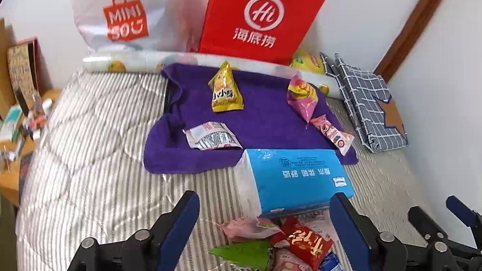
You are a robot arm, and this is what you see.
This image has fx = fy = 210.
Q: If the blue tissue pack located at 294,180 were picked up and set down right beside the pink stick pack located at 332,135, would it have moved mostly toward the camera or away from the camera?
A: away from the camera
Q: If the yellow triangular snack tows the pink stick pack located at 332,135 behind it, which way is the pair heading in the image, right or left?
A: left
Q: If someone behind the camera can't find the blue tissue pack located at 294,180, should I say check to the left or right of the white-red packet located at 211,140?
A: right
